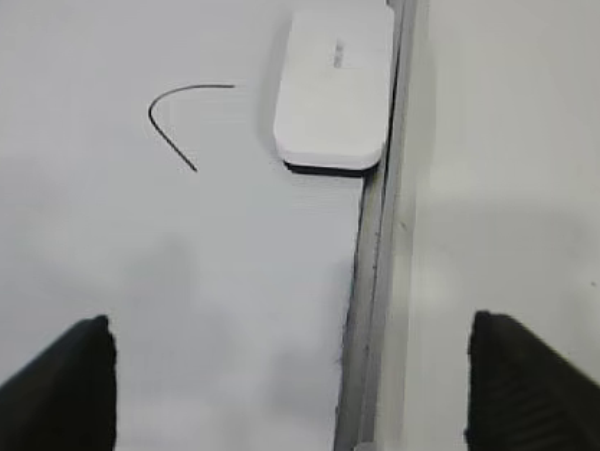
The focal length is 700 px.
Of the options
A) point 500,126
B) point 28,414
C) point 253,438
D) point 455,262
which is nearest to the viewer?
point 28,414

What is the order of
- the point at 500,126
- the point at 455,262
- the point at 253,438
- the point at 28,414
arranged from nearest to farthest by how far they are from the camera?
1. the point at 28,414
2. the point at 253,438
3. the point at 455,262
4. the point at 500,126

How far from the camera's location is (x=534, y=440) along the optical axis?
9.3 centimetres

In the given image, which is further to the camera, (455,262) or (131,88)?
(131,88)

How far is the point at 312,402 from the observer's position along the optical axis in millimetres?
311

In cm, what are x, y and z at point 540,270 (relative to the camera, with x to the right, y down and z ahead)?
(12.2, 2.3, 36.2)

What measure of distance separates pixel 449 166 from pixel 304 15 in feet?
0.477

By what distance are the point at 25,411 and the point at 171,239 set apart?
27.8 cm

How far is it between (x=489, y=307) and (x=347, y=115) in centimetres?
12.7

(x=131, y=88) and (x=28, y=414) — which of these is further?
(x=131, y=88)

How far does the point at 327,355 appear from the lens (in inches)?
12.74

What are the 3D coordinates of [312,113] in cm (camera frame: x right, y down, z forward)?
(0.7, -6.2, 39.0)

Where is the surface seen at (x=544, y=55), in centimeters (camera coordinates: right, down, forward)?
(15.7, -10.9, 45.5)

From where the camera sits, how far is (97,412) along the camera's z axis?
0.110 m

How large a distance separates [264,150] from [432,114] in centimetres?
10.6

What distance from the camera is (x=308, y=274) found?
0.349 metres

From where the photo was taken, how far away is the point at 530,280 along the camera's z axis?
14.14 inches

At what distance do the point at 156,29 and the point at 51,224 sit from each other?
160 mm

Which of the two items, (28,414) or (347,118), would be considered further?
(347,118)

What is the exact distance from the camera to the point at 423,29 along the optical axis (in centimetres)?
46.8

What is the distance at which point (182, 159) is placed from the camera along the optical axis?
395 millimetres

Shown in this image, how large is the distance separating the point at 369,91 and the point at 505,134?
0.086 meters

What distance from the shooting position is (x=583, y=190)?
0.392 m
